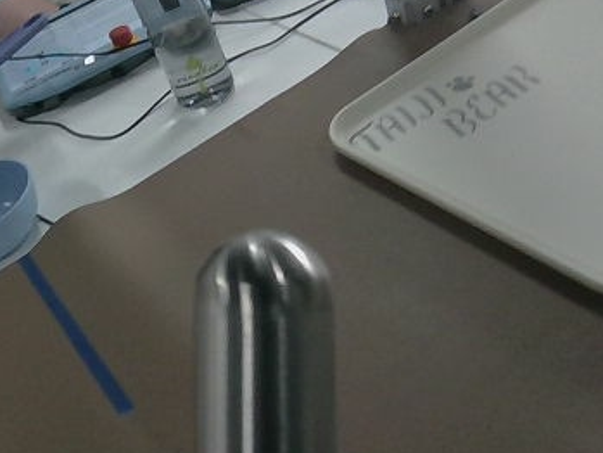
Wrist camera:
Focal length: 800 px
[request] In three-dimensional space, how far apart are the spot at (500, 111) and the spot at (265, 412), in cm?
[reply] ~49.2cm
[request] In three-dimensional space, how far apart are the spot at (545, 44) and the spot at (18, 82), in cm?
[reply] ~65.6cm
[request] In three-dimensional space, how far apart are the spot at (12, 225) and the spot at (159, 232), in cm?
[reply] ~24.7cm
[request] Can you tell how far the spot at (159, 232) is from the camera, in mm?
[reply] ~561mm
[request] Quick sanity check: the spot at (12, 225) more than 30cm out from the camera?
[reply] yes
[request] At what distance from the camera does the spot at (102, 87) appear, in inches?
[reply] ~38.7in
